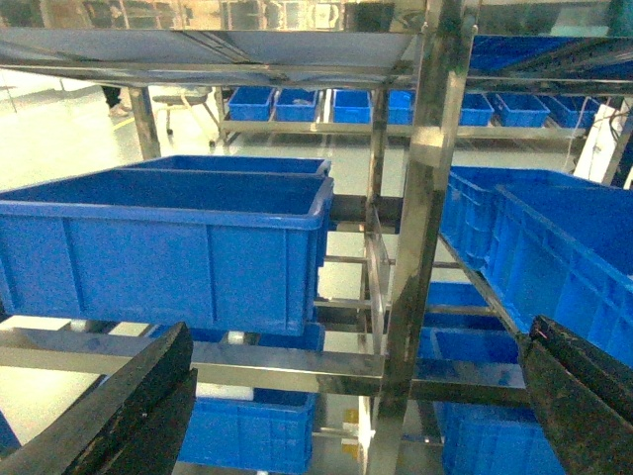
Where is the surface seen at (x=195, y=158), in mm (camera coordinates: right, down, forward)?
(-379, -257, 1154)

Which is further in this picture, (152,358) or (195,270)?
(195,270)

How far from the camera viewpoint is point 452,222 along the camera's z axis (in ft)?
3.174

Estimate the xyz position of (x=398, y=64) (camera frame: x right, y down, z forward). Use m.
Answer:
(0.095, -0.243, 0.528)

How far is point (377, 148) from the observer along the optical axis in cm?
110.3

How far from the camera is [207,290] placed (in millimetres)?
526

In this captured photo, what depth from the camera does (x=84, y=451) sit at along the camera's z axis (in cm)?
6.7

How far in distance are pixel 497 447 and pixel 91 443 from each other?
32.75 inches

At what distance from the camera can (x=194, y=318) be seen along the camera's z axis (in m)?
0.543

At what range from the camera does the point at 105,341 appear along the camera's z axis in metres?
0.535

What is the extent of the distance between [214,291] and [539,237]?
441 mm

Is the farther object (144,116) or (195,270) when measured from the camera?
(144,116)

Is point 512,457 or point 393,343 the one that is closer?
point 393,343

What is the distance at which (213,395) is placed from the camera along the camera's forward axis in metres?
0.760

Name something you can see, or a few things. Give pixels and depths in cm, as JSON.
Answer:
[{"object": "steel upright post", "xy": [420, 248], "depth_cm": 39.9}]

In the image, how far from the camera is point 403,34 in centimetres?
32.0

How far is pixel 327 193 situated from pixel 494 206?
0.311 metres

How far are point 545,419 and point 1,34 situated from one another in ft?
1.767
